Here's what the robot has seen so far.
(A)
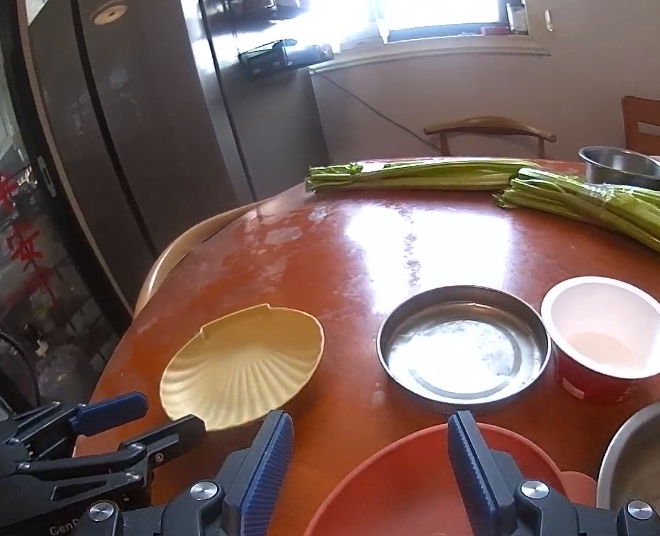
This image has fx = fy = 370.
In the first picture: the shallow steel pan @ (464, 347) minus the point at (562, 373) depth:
2.6 inches.
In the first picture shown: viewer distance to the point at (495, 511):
2.4 inches.
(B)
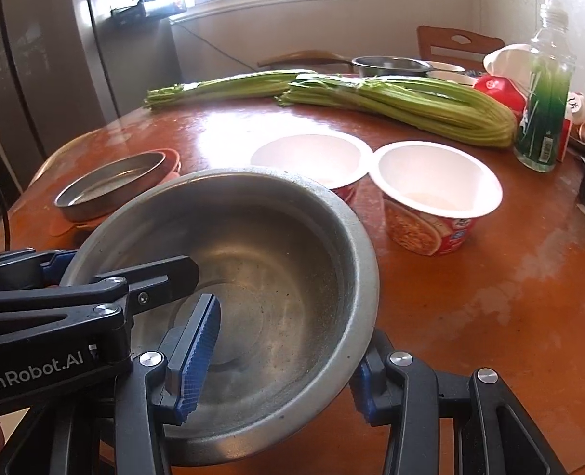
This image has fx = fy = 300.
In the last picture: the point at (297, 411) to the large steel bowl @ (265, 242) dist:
3.9 inches.
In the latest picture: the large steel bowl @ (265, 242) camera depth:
6.1 inches.
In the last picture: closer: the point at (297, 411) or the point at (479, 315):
The point at (297, 411).
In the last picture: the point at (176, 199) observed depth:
6.1 inches.
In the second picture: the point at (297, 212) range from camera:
5.6 inches.
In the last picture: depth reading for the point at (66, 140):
35.1 inches.
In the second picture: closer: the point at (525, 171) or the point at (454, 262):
The point at (454, 262).
